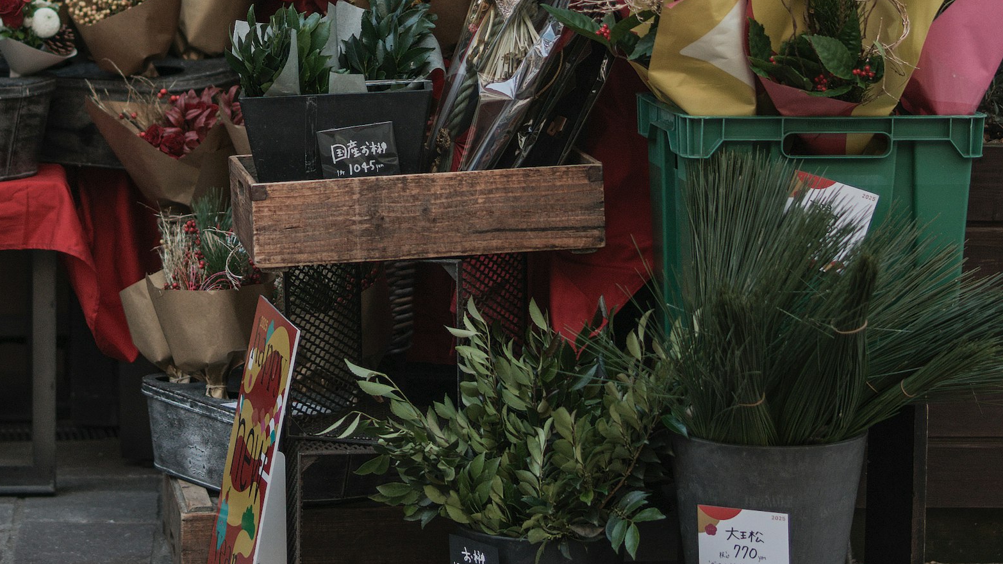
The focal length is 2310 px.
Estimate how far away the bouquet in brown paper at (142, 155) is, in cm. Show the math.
Opposite edges: (89, 114), (225, 114)
Actual span ~ 23.2 cm
Span in the image = 225 - 89 = 136 px
Distance from the camera = focal length * actual span / span in the image = 2310 * 23.2 / 136 = 394.1 cm
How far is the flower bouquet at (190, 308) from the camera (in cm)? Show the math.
Opposite edges: (212, 195), (212, 397)
Actual span ~ 33.7 cm
Span in the image = 397 - 195 = 202 px
Distance from the camera = focal length * actual span / span in the image = 2310 * 33.7 / 202 = 385.4 cm
